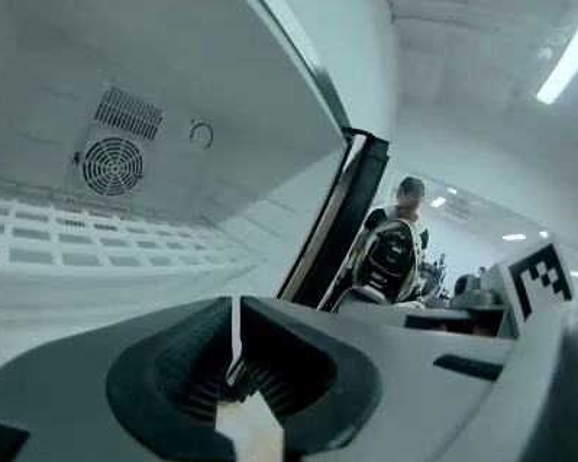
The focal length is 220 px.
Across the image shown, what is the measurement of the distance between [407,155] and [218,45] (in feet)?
10.553

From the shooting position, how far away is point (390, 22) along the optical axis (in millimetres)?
1180

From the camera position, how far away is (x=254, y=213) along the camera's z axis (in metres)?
0.325

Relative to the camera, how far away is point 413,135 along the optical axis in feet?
8.824

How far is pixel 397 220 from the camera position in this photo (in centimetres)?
121.8

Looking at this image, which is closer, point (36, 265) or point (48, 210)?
point (36, 265)

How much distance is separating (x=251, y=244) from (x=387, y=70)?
1.921m

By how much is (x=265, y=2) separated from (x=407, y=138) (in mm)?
3286

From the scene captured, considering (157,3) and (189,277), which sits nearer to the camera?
(157,3)

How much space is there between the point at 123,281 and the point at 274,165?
246 mm

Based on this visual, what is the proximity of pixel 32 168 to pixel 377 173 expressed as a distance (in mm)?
421

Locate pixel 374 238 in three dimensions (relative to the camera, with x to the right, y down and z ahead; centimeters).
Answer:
(48.8, 4.8, 127.3)

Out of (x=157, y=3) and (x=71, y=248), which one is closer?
(x=157, y=3)

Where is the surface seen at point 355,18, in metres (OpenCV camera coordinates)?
(0.368, -0.937, 0.733)

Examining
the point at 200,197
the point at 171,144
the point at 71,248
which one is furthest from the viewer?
the point at 200,197

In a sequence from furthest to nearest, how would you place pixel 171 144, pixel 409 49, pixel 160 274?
pixel 409 49, pixel 171 144, pixel 160 274

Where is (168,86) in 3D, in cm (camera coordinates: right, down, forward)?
(-15.2, -19.1, 21.8)

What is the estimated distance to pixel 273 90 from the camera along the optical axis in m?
0.183

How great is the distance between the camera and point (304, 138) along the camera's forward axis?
0.275 metres

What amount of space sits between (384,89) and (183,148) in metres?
1.872

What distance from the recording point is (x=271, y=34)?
0.336ft

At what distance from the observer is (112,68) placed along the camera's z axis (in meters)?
0.155

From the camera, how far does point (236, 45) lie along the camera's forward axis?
0.121 metres
